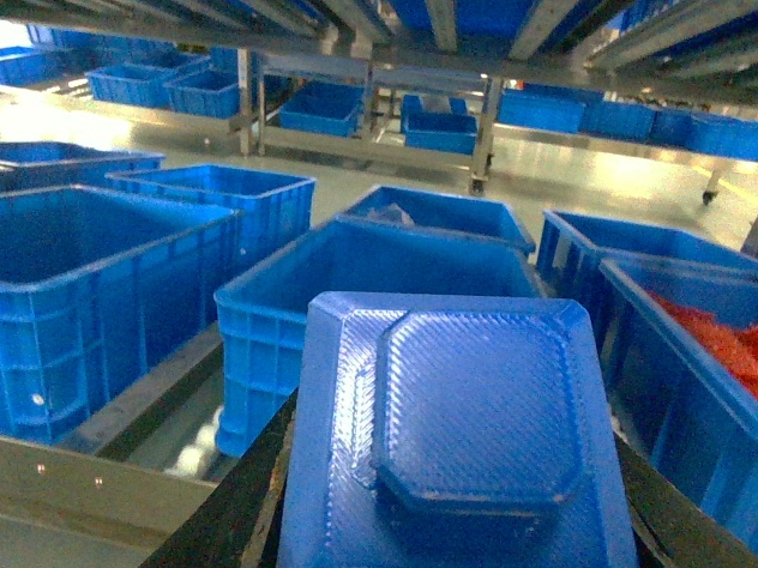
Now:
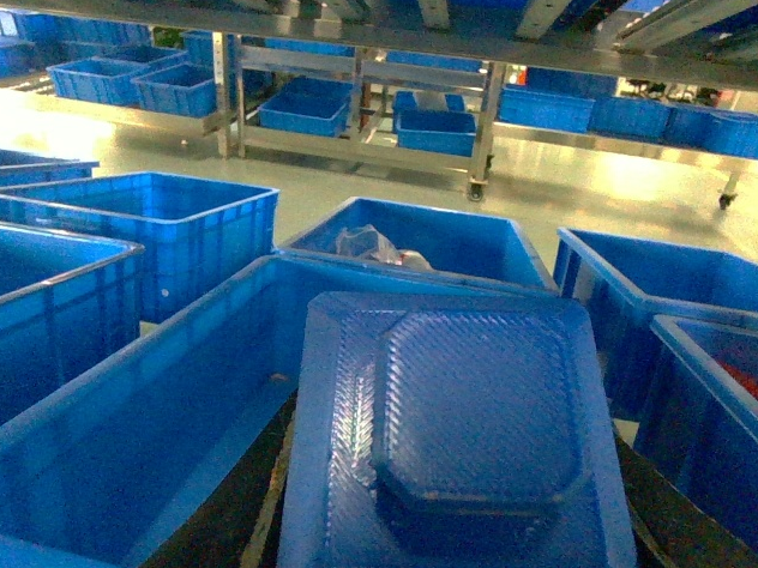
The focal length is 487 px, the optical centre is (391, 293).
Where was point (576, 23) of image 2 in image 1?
[556, 47]
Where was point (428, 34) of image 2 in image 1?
[440, 55]
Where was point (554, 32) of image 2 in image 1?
[540, 53]
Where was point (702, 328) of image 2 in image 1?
[635, 269]
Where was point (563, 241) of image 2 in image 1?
[546, 219]
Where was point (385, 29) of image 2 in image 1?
[406, 51]
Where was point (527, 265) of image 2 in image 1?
[516, 232]
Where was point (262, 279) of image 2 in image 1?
[327, 234]
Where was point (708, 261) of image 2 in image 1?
[665, 236]
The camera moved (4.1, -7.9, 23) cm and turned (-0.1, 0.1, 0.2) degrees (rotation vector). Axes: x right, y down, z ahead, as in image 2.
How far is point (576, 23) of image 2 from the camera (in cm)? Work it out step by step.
Same point in image 1: (556, 47)
Lens distortion: small
Without the rotation = (556, 47) rotated by (0.1, -0.1, -0.2) degrees = (554, 46)
Disparity in y = 46 − 23 = 23 px
Pixels from centre = 46 − 293 = -247 px
Depth = (focal length × move down − pixels from centre × move ahead) ÷ disparity = (487 × (-7.9) − (-247) × 23) ÷ 23 = (-3847.3 − (-5681)) ÷ 23 = 1833.7 ÷ 23 = 79.7 cm
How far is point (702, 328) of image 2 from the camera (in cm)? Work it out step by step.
Same point in image 1: (635, 269)
Lens distortion: small
Without the rotation = (635, 269) rotated by (0.1, -0.1, -0.2) degrees = (634, 267)
Disparity in x = 634 − 702 = -68 px
Pixels from centre = 634 − 391 = 243 px
Depth = (focal length × move right − pixels from centre × move ahead) ÷ disparity = (487 × 4.1 − 243 × 23) ÷ (-68) = (1996.7 − 5589) ÷ (-68) = -3592.3 ÷ (-68) = 52.8 cm
